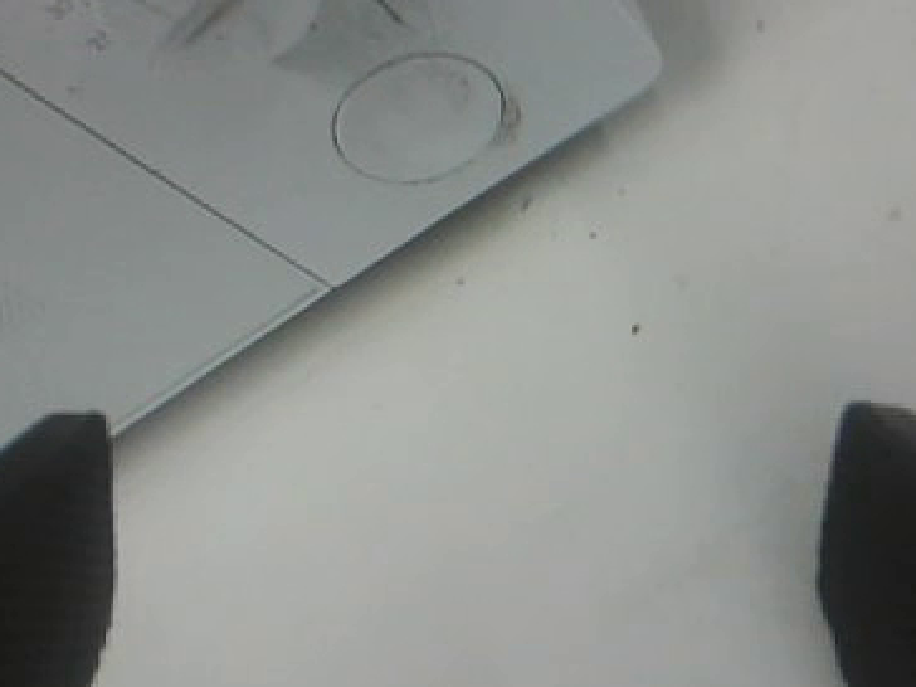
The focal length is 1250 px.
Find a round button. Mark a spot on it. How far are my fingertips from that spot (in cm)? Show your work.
Where the fingertips would meet: at (469, 500), depth ≈ 12.0 cm
Round button: at (421, 119), depth ≈ 25.4 cm
Ahead = object depth - fingertip depth = 25.4 - 12.0 = 13.4 cm
Right of the fingertips ≈ -1.0 cm
Down from the fingertips ≈ -4.2 cm
Total distance = √(ahead² + right² + down²) = √(13.4² + (-1.0)² + (-4.2)²) = 14.1 cm
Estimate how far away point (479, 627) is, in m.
0.24
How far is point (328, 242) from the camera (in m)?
0.28
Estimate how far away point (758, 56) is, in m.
0.28
